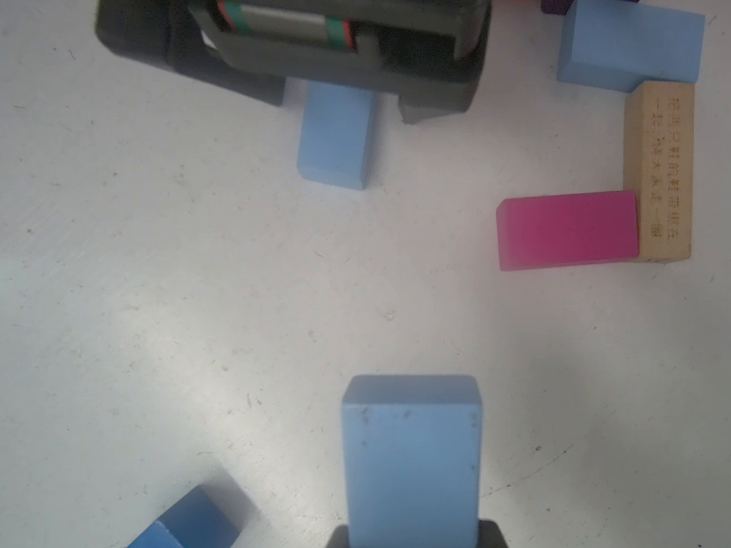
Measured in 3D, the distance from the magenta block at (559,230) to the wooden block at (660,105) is 3in.
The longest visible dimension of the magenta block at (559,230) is 2in.
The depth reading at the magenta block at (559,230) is 6in.
